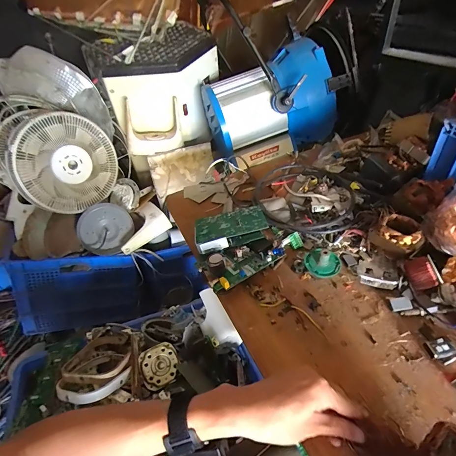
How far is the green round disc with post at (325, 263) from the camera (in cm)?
58.2
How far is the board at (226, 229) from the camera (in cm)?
65.0
